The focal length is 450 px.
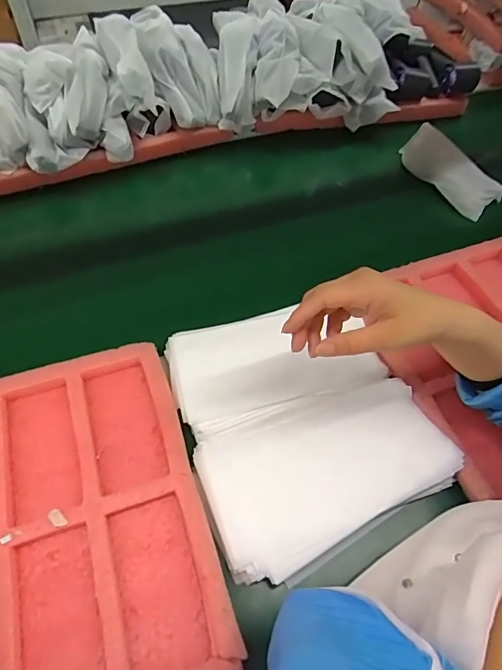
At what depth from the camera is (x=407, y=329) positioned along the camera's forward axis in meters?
0.36

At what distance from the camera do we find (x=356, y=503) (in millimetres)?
437

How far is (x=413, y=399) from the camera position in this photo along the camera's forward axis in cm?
50.2

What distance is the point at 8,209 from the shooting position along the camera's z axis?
698 millimetres

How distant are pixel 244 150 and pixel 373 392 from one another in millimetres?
549

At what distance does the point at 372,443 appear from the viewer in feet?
1.54

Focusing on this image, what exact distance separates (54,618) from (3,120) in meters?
0.63

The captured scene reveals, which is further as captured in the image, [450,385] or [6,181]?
[6,181]

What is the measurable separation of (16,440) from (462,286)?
1.927 ft

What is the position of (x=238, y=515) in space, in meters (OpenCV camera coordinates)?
(-0.012, 0.172, 0.431)

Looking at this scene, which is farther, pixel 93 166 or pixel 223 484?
pixel 93 166

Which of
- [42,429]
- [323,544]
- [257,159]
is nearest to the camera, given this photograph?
[323,544]

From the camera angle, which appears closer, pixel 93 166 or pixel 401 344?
pixel 401 344

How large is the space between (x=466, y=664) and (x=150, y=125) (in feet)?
2.60

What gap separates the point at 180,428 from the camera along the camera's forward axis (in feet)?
1.54

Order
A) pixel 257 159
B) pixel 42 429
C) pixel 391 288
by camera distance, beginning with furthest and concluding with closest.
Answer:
pixel 257 159 > pixel 42 429 > pixel 391 288

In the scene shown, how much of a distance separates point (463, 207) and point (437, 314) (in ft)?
1.57

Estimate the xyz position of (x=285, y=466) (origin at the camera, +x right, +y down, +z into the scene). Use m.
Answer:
(0.035, 0.134, 0.459)

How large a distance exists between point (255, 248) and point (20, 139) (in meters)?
0.38

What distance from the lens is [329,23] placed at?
33.20 inches

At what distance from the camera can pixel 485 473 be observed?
46.9 centimetres

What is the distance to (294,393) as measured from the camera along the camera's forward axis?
0.50 m

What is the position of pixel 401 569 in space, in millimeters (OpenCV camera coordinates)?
(108, 168, 324)
